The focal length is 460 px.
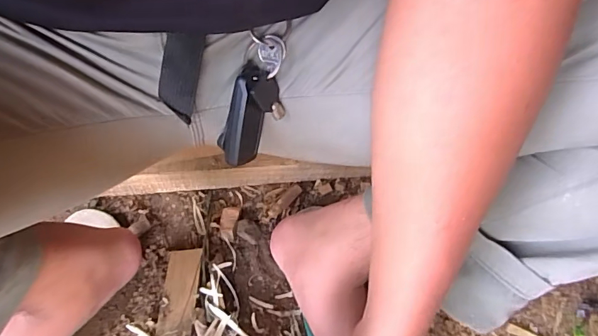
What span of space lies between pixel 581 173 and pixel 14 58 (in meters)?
0.361

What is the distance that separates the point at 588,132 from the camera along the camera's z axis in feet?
0.932

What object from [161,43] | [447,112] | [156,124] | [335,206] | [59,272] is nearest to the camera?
[447,112]

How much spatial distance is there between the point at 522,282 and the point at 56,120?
0.348 meters

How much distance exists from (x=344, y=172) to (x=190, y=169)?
0.193m

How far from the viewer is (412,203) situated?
0.269 meters

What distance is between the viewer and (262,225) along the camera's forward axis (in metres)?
0.545

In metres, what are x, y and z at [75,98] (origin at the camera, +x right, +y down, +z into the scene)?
(-0.147, -0.046, 0.296)

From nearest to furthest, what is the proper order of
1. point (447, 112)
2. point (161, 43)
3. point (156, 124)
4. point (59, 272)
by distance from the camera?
point (447, 112), point (161, 43), point (156, 124), point (59, 272)

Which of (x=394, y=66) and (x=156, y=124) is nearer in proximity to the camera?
(x=394, y=66)

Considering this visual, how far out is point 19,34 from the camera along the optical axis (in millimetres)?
285

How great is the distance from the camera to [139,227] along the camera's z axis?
20.76 inches

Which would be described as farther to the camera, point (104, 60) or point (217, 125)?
point (217, 125)

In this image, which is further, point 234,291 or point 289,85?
point 234,291

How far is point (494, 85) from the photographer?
23.4 centimetres

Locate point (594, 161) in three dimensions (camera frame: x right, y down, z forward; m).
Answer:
(0.179, -0.004, 0.290)

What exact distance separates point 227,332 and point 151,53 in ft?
0.943

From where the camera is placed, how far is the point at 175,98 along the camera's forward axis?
12.17 inches

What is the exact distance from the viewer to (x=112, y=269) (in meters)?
0.444

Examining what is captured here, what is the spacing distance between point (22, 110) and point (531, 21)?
0.284 metres

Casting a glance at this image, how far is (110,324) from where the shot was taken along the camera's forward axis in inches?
19.19

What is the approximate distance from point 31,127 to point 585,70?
0.328 m

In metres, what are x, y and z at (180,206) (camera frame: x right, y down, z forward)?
(-0.145, 0.048, 0.554)
